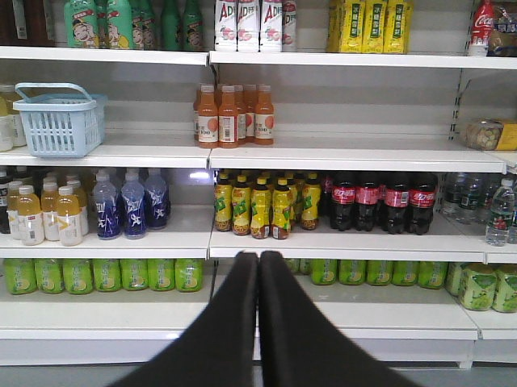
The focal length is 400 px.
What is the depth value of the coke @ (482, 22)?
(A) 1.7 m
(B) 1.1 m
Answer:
B
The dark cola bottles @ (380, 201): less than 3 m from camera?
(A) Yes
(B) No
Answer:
A
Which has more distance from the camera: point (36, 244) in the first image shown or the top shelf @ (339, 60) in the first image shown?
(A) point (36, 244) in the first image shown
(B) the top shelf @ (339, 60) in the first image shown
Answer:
A
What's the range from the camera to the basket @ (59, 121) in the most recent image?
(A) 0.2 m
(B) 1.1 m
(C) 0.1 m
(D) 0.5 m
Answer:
B
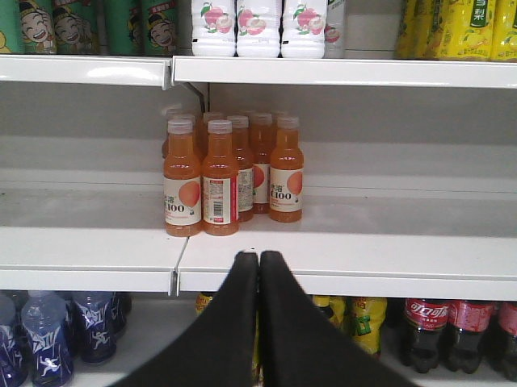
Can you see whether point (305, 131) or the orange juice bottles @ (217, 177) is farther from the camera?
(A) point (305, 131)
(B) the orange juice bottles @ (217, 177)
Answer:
A
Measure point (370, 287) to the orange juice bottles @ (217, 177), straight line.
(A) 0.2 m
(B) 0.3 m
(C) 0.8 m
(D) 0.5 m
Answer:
B
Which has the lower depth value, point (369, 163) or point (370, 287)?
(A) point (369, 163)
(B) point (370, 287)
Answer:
B
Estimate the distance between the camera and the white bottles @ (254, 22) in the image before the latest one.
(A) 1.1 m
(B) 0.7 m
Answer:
A
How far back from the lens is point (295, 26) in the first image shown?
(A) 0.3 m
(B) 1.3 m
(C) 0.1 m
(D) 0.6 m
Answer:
B
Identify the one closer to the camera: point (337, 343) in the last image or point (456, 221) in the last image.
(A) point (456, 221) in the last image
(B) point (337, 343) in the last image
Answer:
B
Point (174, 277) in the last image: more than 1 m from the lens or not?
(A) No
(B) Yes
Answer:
A
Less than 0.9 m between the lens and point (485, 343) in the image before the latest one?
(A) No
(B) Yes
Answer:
A
